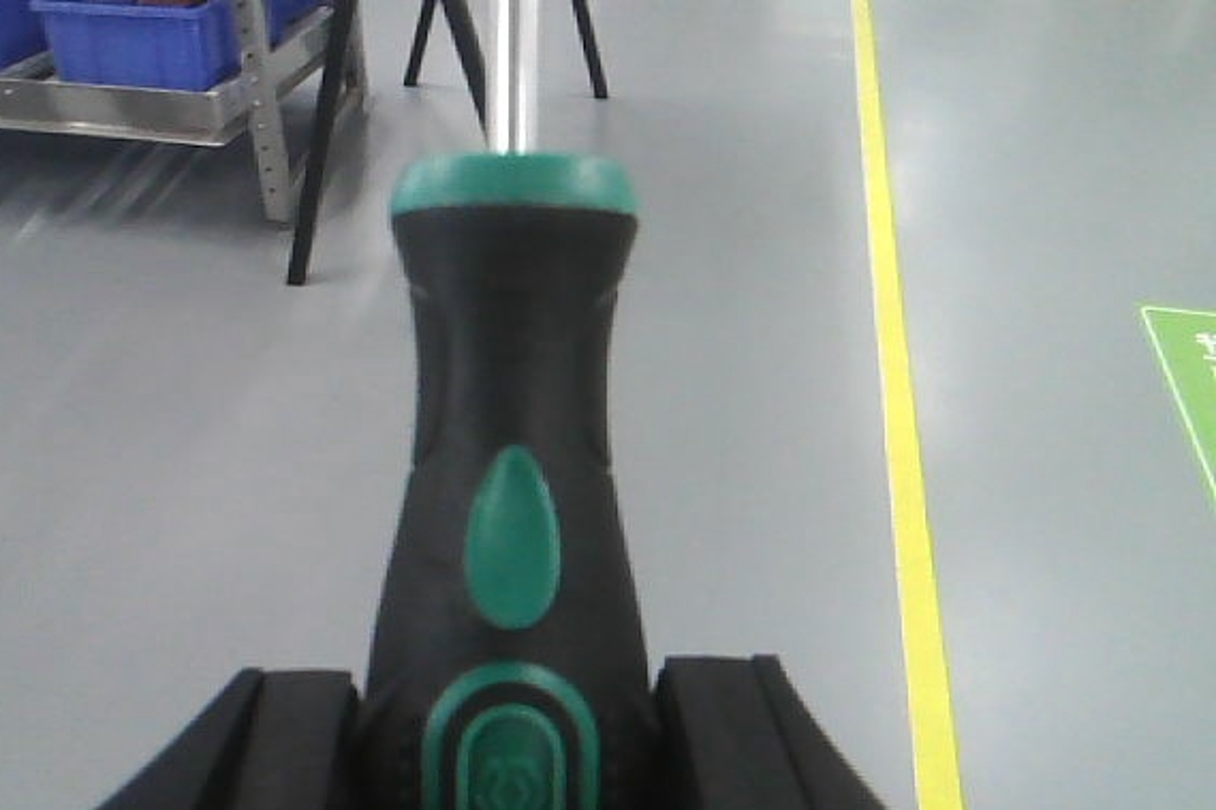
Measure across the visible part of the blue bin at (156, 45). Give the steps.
Actual size ≈ 34.5 cm
Edge pixels: (52, 45), (238, 45)
Apparent size = 238 - 52 = 186 px
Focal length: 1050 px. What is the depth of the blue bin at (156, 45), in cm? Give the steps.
Depth = focal length · actual size / apparent size = 1050 · 34.5 / 186 = 194.8 cm
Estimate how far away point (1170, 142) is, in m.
2.659
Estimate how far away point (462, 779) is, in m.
0.098
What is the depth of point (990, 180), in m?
2.501
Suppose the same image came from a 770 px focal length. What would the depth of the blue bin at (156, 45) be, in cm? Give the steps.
Depth = focal length · actual size / apparent size = 770 · 34.5 / 186 = 142.8 cm
